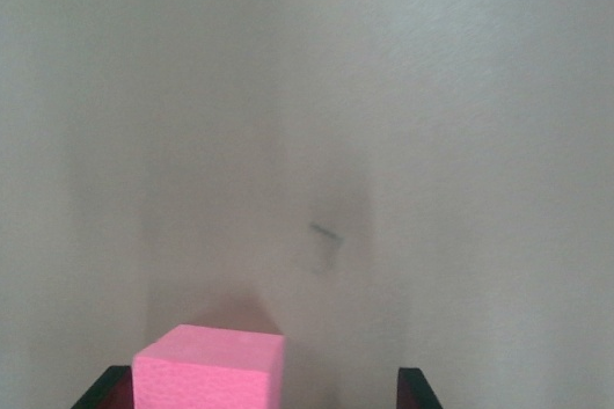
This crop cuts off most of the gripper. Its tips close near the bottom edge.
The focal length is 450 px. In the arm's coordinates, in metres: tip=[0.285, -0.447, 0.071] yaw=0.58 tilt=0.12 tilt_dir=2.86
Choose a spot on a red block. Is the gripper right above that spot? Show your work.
Red block: at (209, 404)
Going straight down, the gripper lands at: (268, 386)
Gap right in the picture ≈ -0.024 m
Gap up in the picture ≈ -0.007 m
Picture right, in the arm's axes = (cos(yaw), sin(yaw)) = (cos(0.58), sin(0.58)) = (0.836, 0.548)
Picture up, in the arm's axes = (-sin(yaw), cos(yaw)) = (-0.548, 0.836)
Move = gap right · picture right + gap up · picture up = -0.024 · (0.836, 0.548) + (-0.007) · (-0.548, 0.836) = (-0.016, -0.019) m
Goal = tip + move = (0.285, -0.447) + (-0.016, -0.019) = (0.269, -0.466) m
Length of the move = √((-0.016)² + (-0.019)²) = 0.025 m
Lined up (within 0.02 m)? 0.025 ≥ 0.02, so no
